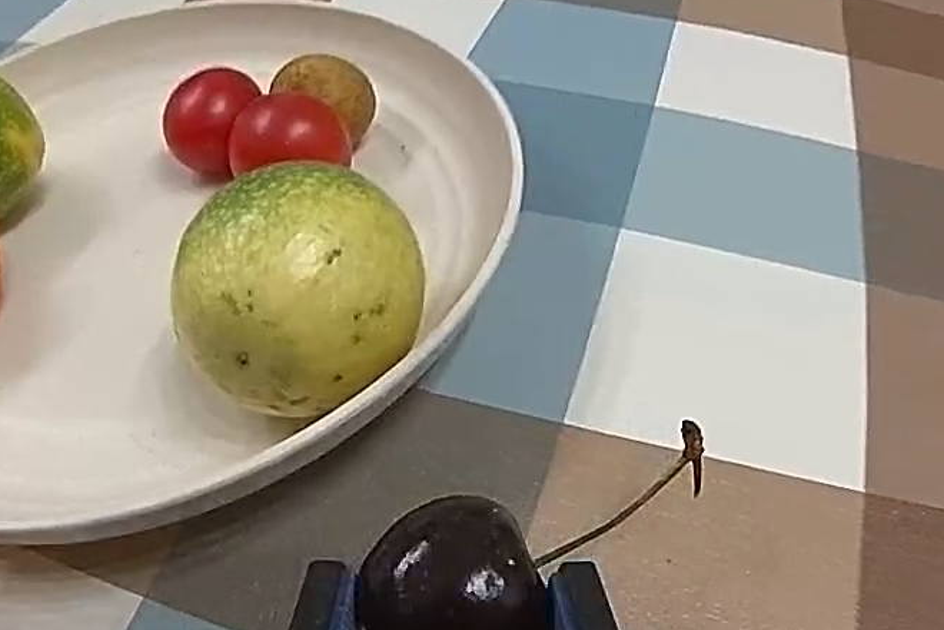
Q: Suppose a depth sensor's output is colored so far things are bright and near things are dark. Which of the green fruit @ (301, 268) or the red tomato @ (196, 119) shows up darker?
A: The green fruit
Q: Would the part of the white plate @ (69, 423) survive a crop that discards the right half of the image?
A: Yes
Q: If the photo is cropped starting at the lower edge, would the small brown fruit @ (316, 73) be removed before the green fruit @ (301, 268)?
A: No
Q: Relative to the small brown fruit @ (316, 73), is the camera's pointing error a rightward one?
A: Yes
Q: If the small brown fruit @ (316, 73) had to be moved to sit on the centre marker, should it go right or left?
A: Right
